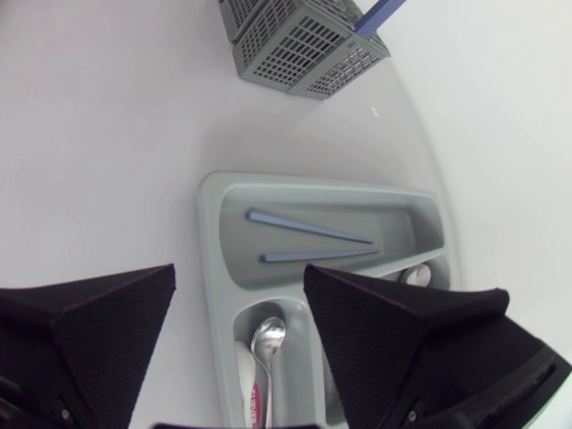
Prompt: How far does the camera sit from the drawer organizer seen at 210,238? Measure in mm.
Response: The camera is 166 millimeters from the drawer organizer seen at 210,238.

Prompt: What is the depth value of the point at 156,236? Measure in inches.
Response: Somewhere near 6.9 inches.

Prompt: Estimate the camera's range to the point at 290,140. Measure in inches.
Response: 11.3 inches from the camera.

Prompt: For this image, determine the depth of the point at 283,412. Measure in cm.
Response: About 18.9 centimeters.

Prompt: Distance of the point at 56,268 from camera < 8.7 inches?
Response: yes

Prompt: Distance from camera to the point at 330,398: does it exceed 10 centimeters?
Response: yes

